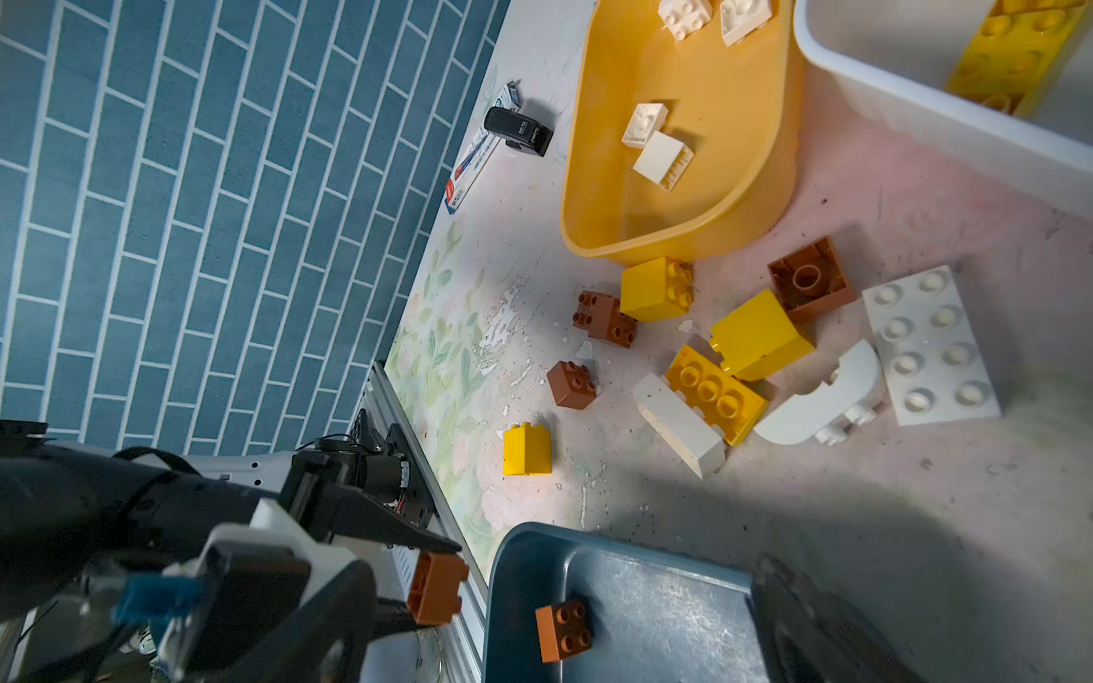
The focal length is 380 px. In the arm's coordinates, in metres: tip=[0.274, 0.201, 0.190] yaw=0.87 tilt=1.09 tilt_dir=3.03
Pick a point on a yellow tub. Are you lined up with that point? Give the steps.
Yellow tub: pixel (730, 91)
Where the gripper would land if lowered straight down: (788, 540)
Offset right in the picture ≈ 0.022 m (measured in the arm's xy plane; from this camera angle, the point appears left of the landing spot)
Offset up in the picture ≈ 0.291 m
Picture right, in the arm's axes = (cos(yaw), sin(yaw)) = (cos(0.87), sin(0.87)) = (0.645, 0.764)
Picture up, in the arm's axes = (-sin(yaw), cos(yaw)) = (-0.764, 0.645)
Move = offset right × picture right + offset up × picture up = 0.022 × (0.645, 0.764) + 0.291 × (-0.764, 0.645) = (-0.208, 0.205) m
Target = tip + move = (0.274, 0.201) + (-0.208, 0.205) = (0.066, 0.406) m
Distance to move = √((-0.208)² + 0.205²) = 0.292 m
Lined up (within 0.02 m)? 0.292 ≥ 0.02, so no
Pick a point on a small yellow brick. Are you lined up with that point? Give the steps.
Small yellow brick: pixel (525, 439)
Where the gripper would land if lowered straight down: (788, 540)
Offset right in the picture ≈ -0.192 m
Offset up in the picture ≈ 0.071 m
Picture right, in the arm's axes = (cos(yaw), sin(yaw)) = (cos(0.87), sin(0.87)) = (0.645, 0.764)
Picture up, in the arm's axes = (-sin(yaw), cos(yaw)) = (-0.764, 0.645)
Move = offset right × picture right + offset up × picture up = -0.192 × (0.645, 0.764) + 0.071 × (-0.764, 0.645) = (-0.178, -0.101) m
Target = tip + move = (0.274, 0.201) + (-0.178, -0.101) = (0.096, 0.100) m
Distance to move = √((-0.178)² + (-0.101)²) = 0.205 m
Lined up (within 0.02 m)? 0.205 ≥ 0.02, so no
